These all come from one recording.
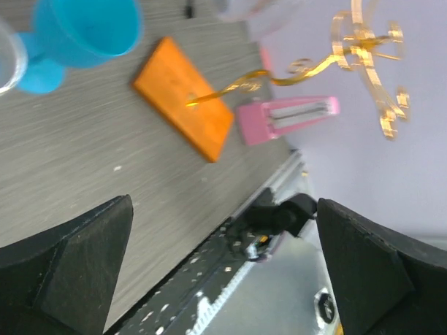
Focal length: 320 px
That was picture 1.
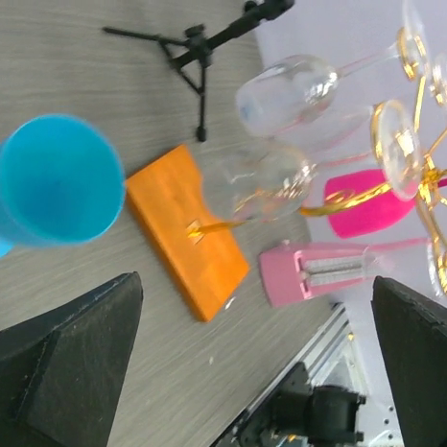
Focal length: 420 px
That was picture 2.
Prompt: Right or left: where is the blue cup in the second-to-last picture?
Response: left

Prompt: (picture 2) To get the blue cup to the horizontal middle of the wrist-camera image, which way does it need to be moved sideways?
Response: right

